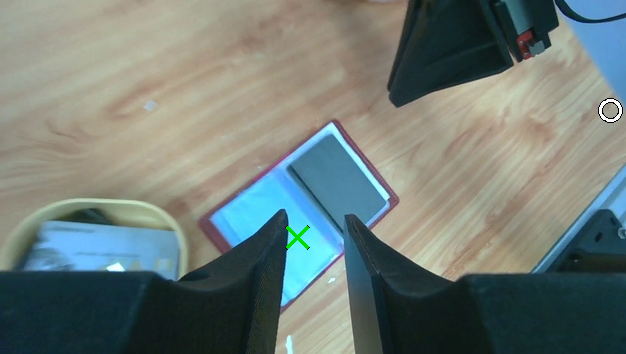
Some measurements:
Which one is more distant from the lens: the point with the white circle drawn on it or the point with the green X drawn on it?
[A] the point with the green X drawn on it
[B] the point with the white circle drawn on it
[B] the point with the white circle drawn on it
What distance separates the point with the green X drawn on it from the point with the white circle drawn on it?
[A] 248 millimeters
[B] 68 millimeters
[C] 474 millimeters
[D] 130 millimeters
[C] 474 millimeters
